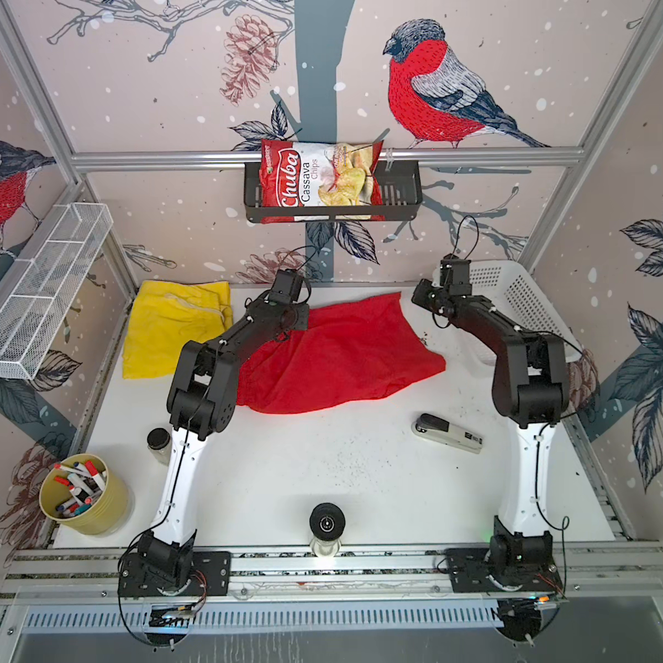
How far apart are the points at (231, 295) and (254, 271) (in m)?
0.106
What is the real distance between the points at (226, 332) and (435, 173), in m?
0.702
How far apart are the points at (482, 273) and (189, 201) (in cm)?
85.5
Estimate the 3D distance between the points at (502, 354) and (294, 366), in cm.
50.1
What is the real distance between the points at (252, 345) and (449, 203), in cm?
71.3
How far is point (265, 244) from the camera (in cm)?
119.5
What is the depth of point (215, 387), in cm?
61.3
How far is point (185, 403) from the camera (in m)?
0.619
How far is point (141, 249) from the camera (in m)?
1.192
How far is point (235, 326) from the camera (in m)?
0.718
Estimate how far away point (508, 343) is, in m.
0.627
